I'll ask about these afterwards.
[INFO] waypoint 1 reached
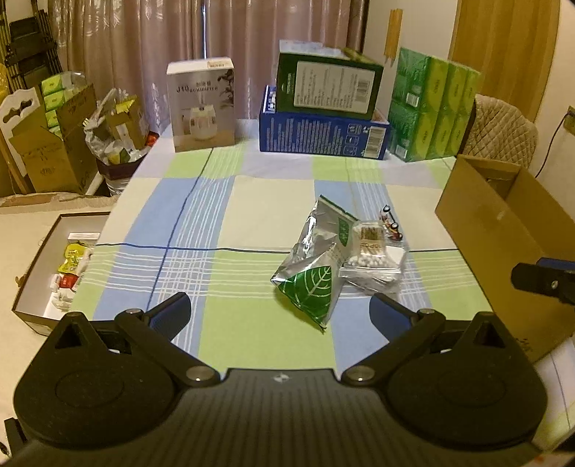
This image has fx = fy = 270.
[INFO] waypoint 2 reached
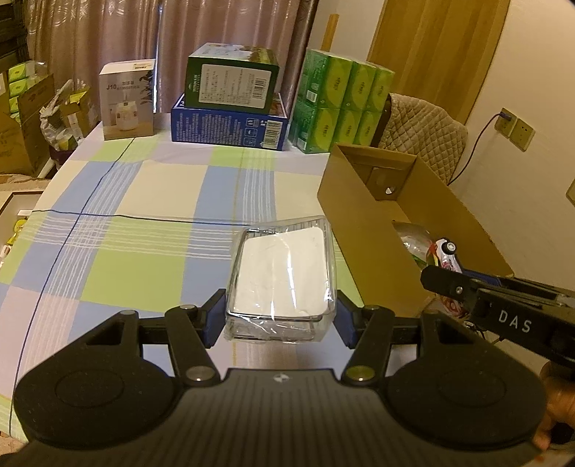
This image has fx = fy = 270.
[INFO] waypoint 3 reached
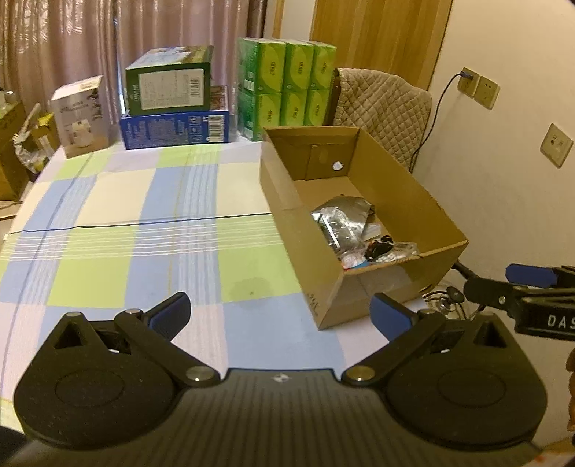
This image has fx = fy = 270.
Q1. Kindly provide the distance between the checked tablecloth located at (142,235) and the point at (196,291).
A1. 15.6 centimeters.

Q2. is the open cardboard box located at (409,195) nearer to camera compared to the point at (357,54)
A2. Yes.

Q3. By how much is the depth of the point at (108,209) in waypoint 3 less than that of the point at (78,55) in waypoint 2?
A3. 55.1 centimeters.

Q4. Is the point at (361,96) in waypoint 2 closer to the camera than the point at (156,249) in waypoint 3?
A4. No.

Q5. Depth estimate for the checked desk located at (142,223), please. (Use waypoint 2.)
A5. 41.4 centimeters.

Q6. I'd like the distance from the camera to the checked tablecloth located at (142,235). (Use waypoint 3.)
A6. 43.1 centimeters.

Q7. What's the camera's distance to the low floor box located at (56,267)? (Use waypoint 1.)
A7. 57.2 centimeters.

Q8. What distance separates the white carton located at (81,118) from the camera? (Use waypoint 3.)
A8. 49.9 centimeters.

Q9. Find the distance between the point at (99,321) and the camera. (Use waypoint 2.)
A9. 28.0 centimeters.

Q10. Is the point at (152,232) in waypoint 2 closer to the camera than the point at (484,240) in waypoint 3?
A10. Yes.

